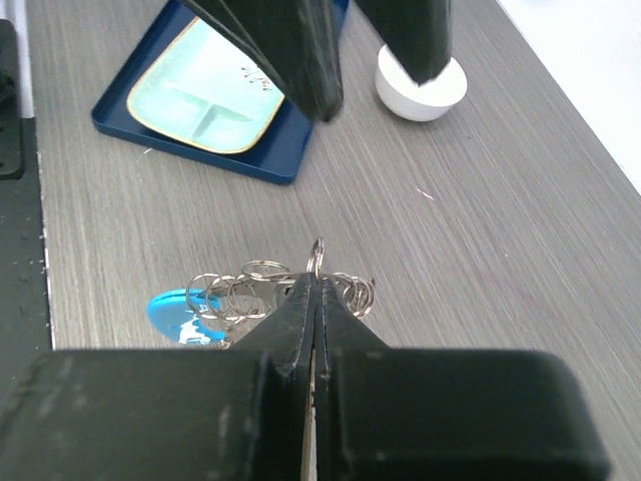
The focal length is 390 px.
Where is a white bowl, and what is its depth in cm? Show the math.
Position in the image: (415, 102)
Opposite edges: (375, 78), (464, 95)
Span in pixels = √((464 − 375)² + (95 − 78)²) = 91 px
Actual span ≈ 10.6 cm
Distance from the camera = focal length × actual span / span in pixels = 390 × 10.6 / 91 = 45.4 cm
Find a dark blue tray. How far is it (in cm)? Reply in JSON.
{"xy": [272, 160], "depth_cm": 41.1}
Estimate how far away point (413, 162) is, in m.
0.459
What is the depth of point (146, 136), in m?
0.377
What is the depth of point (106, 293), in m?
0.318
